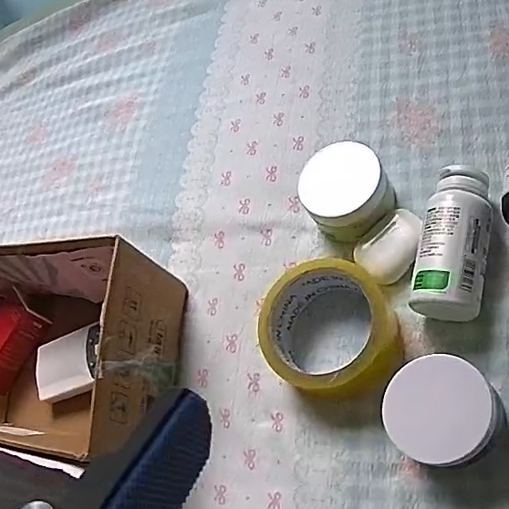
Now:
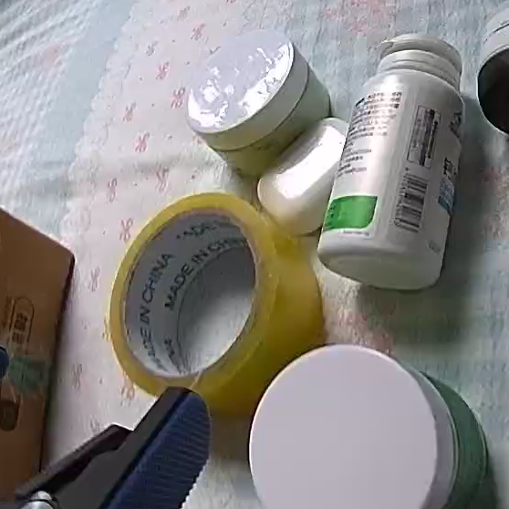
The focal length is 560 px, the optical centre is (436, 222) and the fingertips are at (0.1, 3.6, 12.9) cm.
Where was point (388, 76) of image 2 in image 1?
[447, 194]
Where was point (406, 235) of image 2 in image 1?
[464, 293]
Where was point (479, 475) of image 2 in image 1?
[501, 427]
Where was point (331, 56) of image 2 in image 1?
[393, 158]
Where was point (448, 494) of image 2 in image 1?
[492, 432]
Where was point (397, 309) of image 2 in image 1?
[448, 332]
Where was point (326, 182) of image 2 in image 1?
[404, 254]
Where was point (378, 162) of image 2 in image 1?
[448, 251]
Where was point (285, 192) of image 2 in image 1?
[373, 257]
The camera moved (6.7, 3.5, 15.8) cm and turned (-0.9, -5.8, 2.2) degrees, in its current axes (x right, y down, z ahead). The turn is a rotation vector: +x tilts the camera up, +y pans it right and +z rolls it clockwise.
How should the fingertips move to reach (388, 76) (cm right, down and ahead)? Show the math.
Match in image 1: (447, 194)
Lens distortion: small
Without the rotation = (447, 194) rotated by (0.9, 5.8, -2.2) degrees = (503, 183)
Disparity in x = 503 - 388 = 115 px
Pixels from centre = 503 - 436 = 67 px
Depth = (focal length * move right - pixels from centre * move ahead) / disparity = (560 * 6.7 - 67 * 15.8) / 115 = (3752 - 1058.6) / 115 = 2693.4 / 115 = 23.4 cm
Right of the camera ~ -2.1 cm
Down from the camera ~ -6.3 cm
Offset = (right, down, depth) - fingertips = (-2.1, -6.3, 23.4) - (0.1, 3.6, 12.9) = (-2.2, -9.9, 10.5) cm
Between the fingers? no
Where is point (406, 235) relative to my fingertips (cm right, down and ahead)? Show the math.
Match in image 1: (464, 293)
Lens distortion: small
Without the rotation = (464, 293) rotated by (0.9, 5.8, -2.2) degrees = (524, 283)
Disparity in x = 524 - 406 = 118 px
Pixels from centre = 524 - 436 = 88 px
Depth = (focal length * move right - pixels from centre * move ahead) / disparity = (560 * 6.7 - 88 * 15.8) / 118 = (3752 - 1390.4) / 118 = 2361.6 / 118 = 20.0 cm
Right of the camera = (x - centre x) * depth / focal length = (406 - 436) * 20.0 / 560 = -1.1 cm
Down from the camera = (y - centre y) * depth / focal length = (235 - 222) * 20.0 / 560 = 0.5 cm
Offset = (right, down, depth) - fingertips = (-1.1, 0.5, 20.0) - (0.1, 3.6, 12.9) = (-1.2, -3.1, 7.1) cm
Between the fingers? no
